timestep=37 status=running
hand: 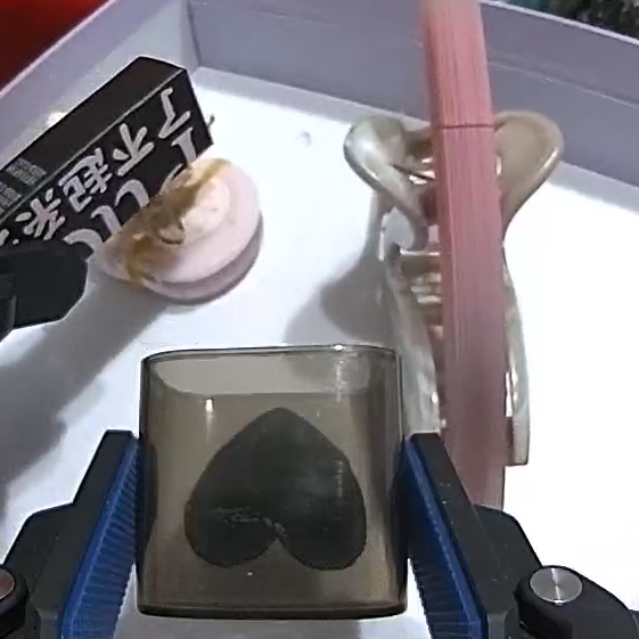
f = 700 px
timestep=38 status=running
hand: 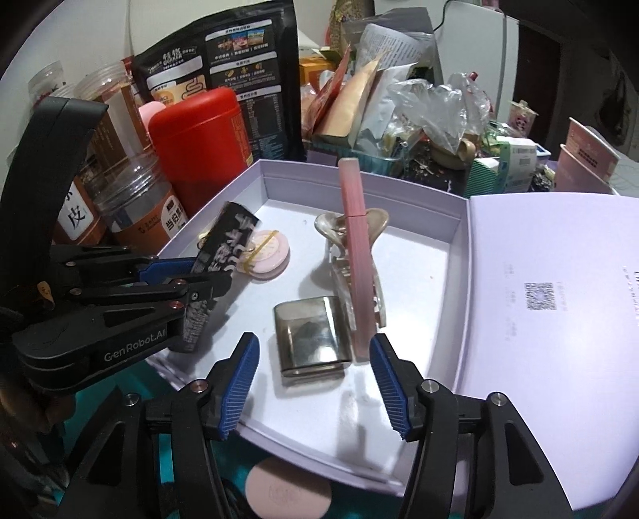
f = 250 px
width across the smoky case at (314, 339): 4.3 centimeters
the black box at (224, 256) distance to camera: 16.5 centimeters
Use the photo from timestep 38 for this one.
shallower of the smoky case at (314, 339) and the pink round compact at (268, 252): the smoky case
